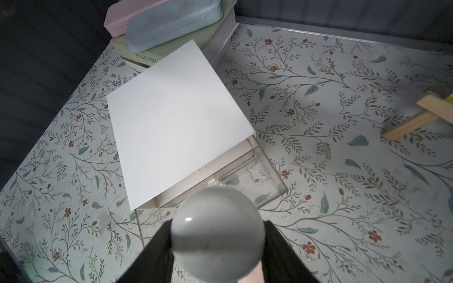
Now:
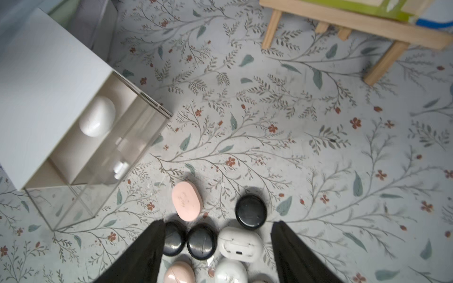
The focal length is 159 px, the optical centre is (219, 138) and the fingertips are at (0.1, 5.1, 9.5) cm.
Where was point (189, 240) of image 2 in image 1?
out of view
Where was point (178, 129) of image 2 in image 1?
[258, 180]
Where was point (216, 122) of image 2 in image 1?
[303, 193]
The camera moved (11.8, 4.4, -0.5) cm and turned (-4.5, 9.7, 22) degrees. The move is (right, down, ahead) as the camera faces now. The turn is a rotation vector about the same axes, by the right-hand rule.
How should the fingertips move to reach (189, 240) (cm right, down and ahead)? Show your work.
In image 1: out of view, so can't triangulate
Estimated depth ≈ 24.8 cm
Right of the camera ≈ -4.7 cm
Down from the camera ≈ 14.8 cm
Offset = (right, down, depth) - fingertips = (-4.7, 14.8, 24.8) - (0.1, 5.1, 9.5) = (-4.8, 9.7, 15.3) cm
Is that point where the fingertips would close? no
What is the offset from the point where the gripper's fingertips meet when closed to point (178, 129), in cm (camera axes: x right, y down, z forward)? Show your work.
In image 1: (258, 180)
Lens distortion: small
Corrected for the turn = (258, 180) rotated by (4.5, -9.7, -22) degrees = (240, 154)
Disparity in x = 240 - 178 = 62 px
Pixels from centre = 240 - 219 = 21 px
Depth = (focal length · move right - pixels from centre · move ahead) / disparity = (159 · 11.8 - 21 · (-0.5)) / 62 = (1876.2 - (-10.5)) / 62 = 1886.7 / 62 = 30.4 cm
Right of the camera = (x - centre x) · depth / focal length = (178 - 219) · 30.4 / 159 = -7.8 cm
Down from the camera = (y - centre y) · depth / focal length = (129 - 138) · 30.4 / 159 = -1.7 cm
Offset = (right, down, depth) - fingertips = (-7.8, -1.7, 30.4) - (0.1, 5.1, 9.5) = (-7.9, -6.8, 20.9) cm
Is that point where the fingertips would close? no
